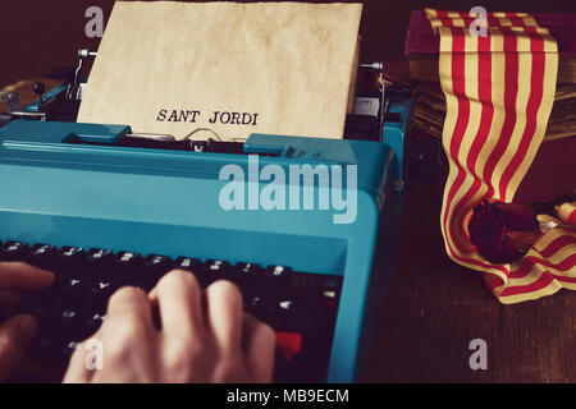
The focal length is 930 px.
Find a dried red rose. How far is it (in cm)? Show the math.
Location: (503, 230)
Edge pixels: (469, 230), (539, 230)
Size in pixels = 539 − 469 = 70 px
Real size ≈ 4.8 cm
Depth = focal length × real size ÷ size in pixels = 930 × 4.8 ÷ 70 = 63.8 cm
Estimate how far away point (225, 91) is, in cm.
64.3
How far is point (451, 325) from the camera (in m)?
0.578
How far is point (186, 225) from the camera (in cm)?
53.6
